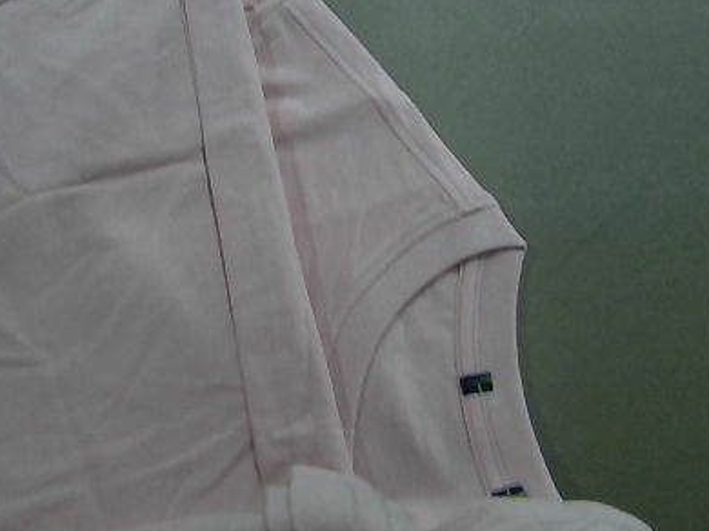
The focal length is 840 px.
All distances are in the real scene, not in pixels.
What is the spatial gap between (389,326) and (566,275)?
7.5 centimetres

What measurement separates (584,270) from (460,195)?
5.9 cm

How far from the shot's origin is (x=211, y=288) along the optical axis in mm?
344

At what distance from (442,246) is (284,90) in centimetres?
9.7

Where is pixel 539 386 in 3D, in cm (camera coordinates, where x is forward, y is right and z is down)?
(33.7, 7.3, 4.7)

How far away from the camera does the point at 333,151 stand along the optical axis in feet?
1.171

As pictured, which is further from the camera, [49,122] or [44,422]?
[49,122]

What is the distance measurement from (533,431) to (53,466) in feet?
0.608

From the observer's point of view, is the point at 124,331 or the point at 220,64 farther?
the point at 220,64

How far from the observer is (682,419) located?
1.097 ft

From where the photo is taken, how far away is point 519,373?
0.338m

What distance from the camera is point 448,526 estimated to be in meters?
0.305

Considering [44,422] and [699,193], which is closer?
[44,422]

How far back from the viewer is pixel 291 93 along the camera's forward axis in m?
0.362

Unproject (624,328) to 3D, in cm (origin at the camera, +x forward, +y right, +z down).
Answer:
(34.2, 10.8, 2.5)

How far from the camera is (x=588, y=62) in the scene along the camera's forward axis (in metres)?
0.369

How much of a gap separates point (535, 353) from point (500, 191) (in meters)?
0.068

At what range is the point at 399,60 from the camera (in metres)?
0.368

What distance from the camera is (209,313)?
342 millimetres

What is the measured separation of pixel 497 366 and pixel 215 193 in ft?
0.445

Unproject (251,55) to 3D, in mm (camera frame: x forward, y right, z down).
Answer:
(366, -45, -93)
